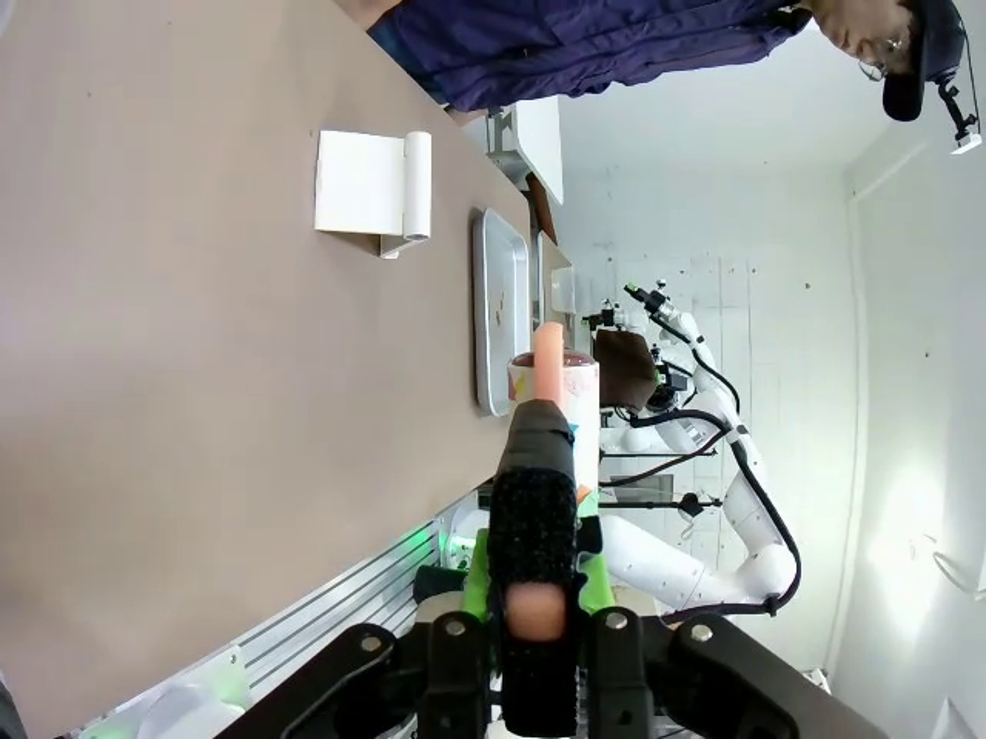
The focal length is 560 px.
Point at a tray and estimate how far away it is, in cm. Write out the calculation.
Location: (501, 260)
Opposite edges: (499, 215), (505, 412)
Size in the image = sqrt((505 - 499)^2 + (412 - 215)^2) = 197 px
True size ≈ 37.2 cm
Depth = focal length * true size / size in the image = 560 * 37.2 / 197 = 105.7 cm
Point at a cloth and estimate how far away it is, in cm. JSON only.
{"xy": [487, 53], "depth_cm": 71.3}
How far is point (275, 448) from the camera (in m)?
0.437
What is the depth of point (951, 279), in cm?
208.0
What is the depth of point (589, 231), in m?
3.994
